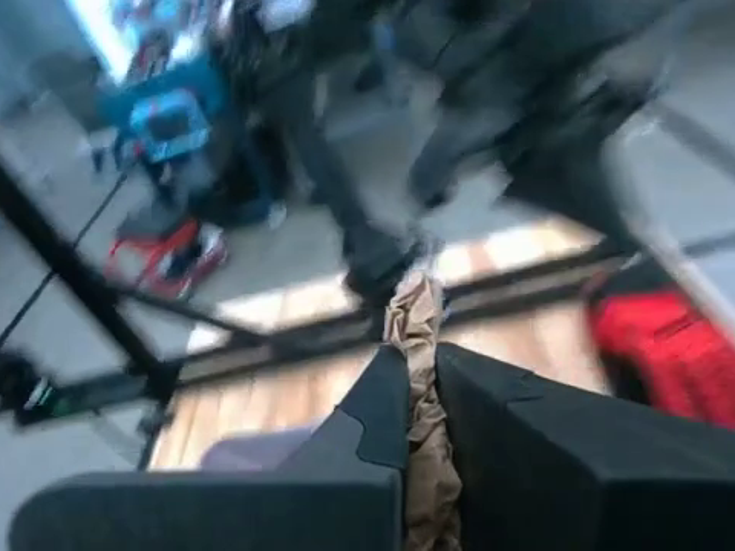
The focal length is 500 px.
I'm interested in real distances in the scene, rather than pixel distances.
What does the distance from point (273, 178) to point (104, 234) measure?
1.215m

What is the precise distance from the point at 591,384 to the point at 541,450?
1.918 ft

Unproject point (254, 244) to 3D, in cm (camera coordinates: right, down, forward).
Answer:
(-58.4, -16.2, 256.3)

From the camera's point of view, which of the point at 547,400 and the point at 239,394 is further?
the point at 239,394

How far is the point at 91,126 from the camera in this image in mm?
2659

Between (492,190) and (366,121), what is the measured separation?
3.447 ft

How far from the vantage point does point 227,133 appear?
8.528ft

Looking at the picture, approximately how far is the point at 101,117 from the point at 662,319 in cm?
288.3

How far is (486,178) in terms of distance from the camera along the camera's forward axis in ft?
7.992

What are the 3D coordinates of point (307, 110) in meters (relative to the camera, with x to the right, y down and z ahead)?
(-0.068, -0.185, 0.557)

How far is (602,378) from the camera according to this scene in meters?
0.574

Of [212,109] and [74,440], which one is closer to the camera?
[74,440]

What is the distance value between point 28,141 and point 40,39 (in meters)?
1.003

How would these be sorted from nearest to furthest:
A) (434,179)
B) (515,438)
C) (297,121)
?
(515,438) → (434,179) → (297,121)

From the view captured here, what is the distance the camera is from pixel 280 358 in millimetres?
739

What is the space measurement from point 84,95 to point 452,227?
82.43 inches

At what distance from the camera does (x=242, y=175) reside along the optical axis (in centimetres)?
278.9

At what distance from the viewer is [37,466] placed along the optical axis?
1.861 metres

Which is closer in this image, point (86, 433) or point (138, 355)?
point (138, 355)

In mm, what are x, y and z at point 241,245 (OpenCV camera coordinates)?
(-662, -156, 2586)

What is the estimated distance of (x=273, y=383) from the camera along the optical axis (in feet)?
2.386

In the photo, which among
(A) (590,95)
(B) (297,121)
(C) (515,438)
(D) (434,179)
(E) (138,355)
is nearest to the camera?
(C) (515,438)

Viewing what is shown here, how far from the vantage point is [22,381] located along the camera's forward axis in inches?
30.11
